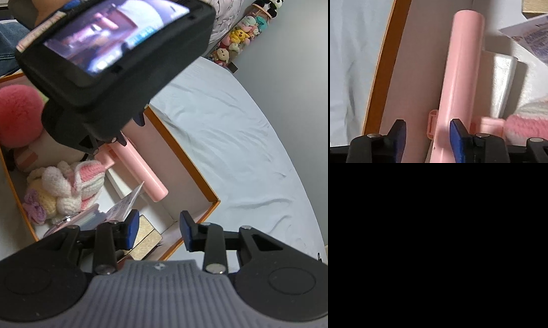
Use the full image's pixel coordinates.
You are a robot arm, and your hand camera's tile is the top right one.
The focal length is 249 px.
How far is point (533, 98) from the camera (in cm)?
21.8
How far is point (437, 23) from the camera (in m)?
0.232
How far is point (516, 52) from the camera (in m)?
0.235
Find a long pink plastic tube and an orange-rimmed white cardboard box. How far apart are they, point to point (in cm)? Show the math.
Long pink plastic tube: at (463, 77), depth ~ 18.9 cm
Orange-rimmed white cardboard box: at (395, 18), depth ~ 19.0 cm
Offset in the image plane ~ 7.0 cm
Depth offset = 19.0 - 18.9 = 0.1 cm
Total distance = sqrt(offset in the image plane**2 + depth offset**2) = sqrt(7.0**2 + 0.1**2) = 7.0 cm
